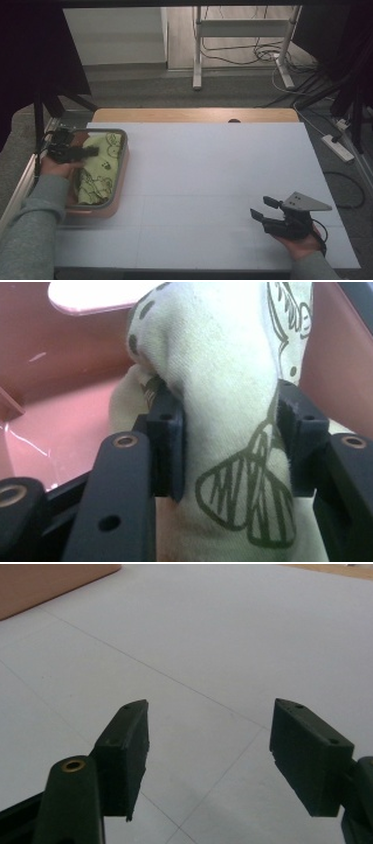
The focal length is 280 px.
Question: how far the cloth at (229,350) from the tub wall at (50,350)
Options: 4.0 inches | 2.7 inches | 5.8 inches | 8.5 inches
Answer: 4.0 inches

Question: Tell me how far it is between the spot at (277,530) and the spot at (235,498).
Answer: 0.6 inches

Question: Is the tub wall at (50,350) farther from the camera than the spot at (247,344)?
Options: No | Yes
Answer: Yes

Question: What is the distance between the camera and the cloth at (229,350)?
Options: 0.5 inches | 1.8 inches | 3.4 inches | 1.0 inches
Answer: 3.4 inches

